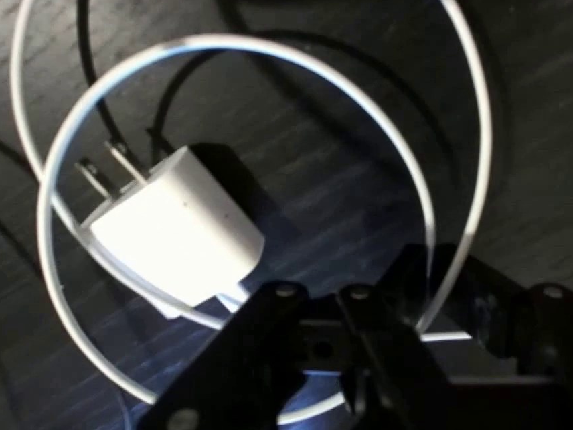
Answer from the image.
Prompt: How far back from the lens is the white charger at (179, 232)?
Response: ~15.8 centimetres

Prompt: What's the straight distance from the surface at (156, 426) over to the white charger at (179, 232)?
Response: ~8.1 centimetres

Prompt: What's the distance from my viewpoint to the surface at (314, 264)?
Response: ~19.6 centimetres

